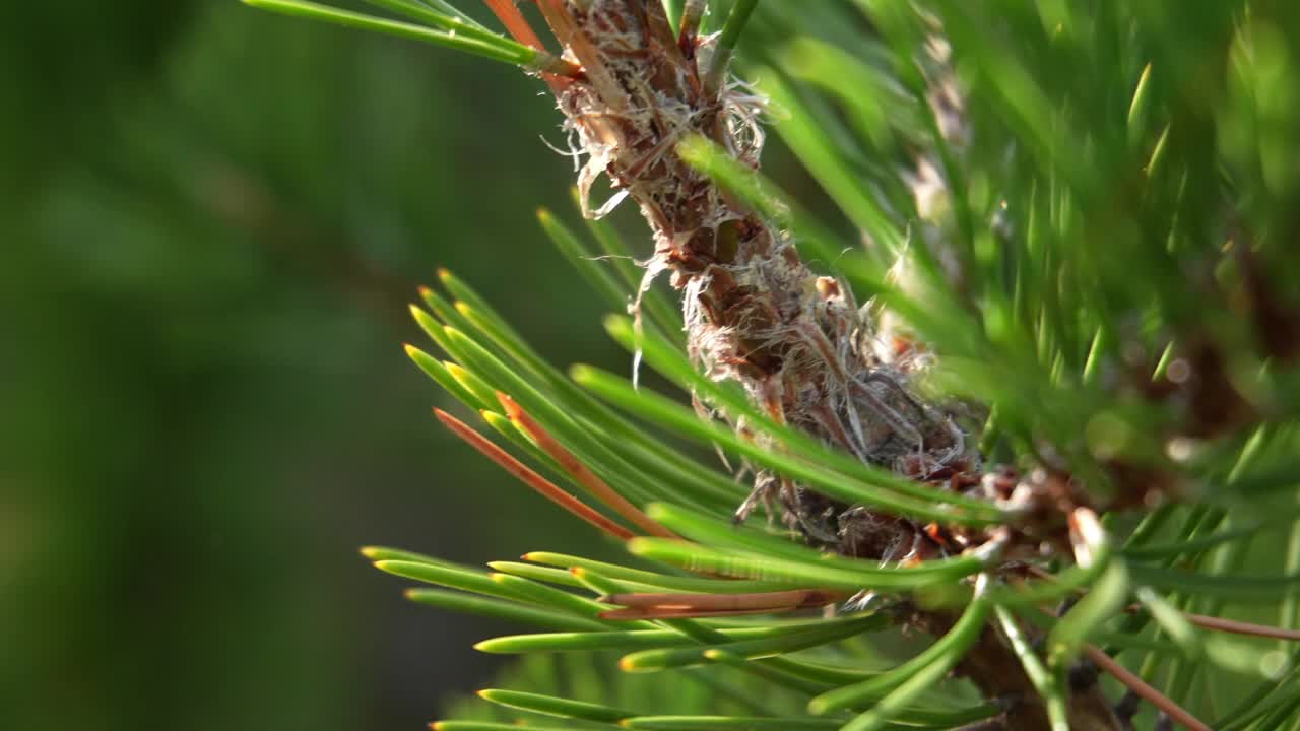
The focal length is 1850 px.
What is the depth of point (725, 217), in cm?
17.0
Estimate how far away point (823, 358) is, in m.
0.176
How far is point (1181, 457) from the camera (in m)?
0.143
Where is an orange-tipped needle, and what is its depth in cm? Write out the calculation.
Location: (727, 600)
Opposite edges: (599, 600), (844, 595)
Apparent size = √((844 − 599)² + (600 − 595)²) = 245 px
Actual size ≈ 2.3 cm
Distance = focal length × actual size ÷ apparent size = 1850 × 2.3 ÷ 245 = 17.4 cm
